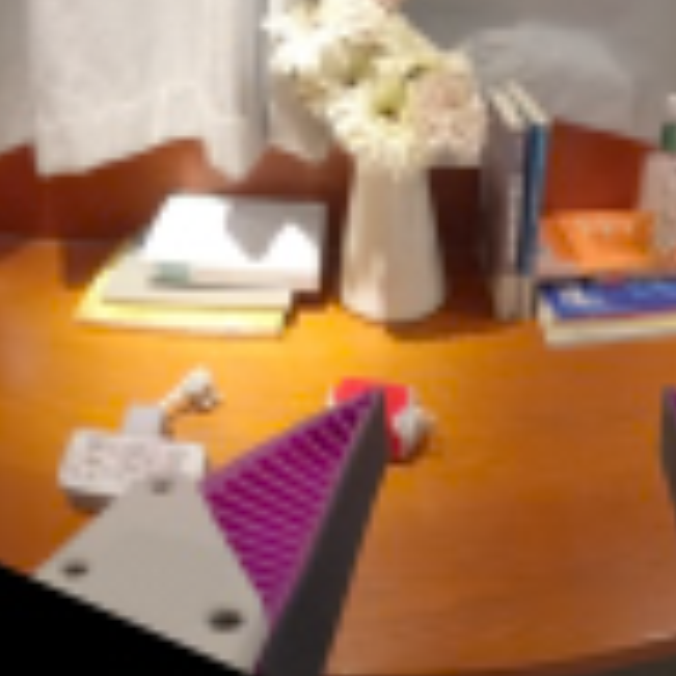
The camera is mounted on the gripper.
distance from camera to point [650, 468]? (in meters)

Roughly 0.520 m

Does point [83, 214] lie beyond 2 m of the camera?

No

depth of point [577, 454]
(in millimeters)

Roughly 551 mm

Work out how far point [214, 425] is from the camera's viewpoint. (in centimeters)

Roughly 62.3 cm

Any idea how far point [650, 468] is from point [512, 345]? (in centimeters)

Roughly 22.3 cm

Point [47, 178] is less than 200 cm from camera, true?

Yes

